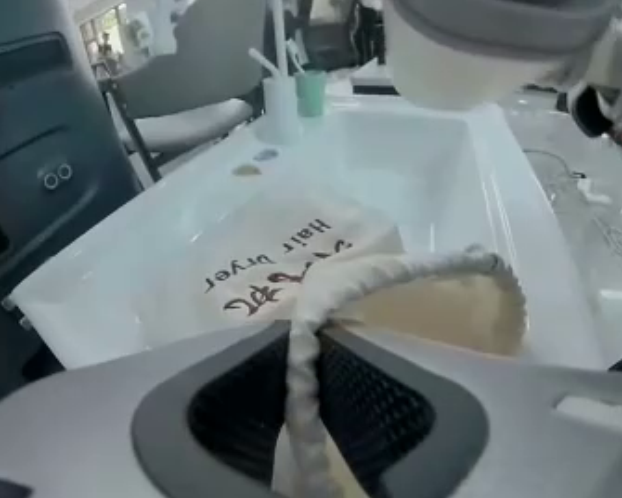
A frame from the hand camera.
Q1. How far is point 51,236 to the sink at pixel 465,164? Reply in plain English.
A1. The actual distance between point 51,236 and the sink at pixel 465,164 is close to 651 millimeters.

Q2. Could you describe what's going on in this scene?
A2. A camera close to a gripper looks over a white sink unit with a pale printed cloth bag lying on it and a thick twisted cord rising in front. Two cups holding toothbrush-like items stand at the far end of the counter. A chair and other equipment can be seen in the background.

Q3. How far off is point 130,229 from whoever took this picture? Reply in plain English.
A3. Point 130,229 has a depth from the camera of 287 millimeters.

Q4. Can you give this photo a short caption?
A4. A robot's wrist camera looks down at a pale drawstring bag with printed lettering beside a white basin.

Q5. What is the depth value of point 426,246? Reply in plain English.
A5. Judging by eye, point 426,246 is 475 millimeters from the camera.

Q6. Which of the bag at pixel 279,268 and the sink at pixel 465,164 is at the greater distance from the camera? Reply in plain English.
A6. For the bag at pixel 279,268 versus the sink at pixel 465,164, the deeper object is the sink.

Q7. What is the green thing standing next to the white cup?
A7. It's a green cup with what looks like a toothbrush in it.

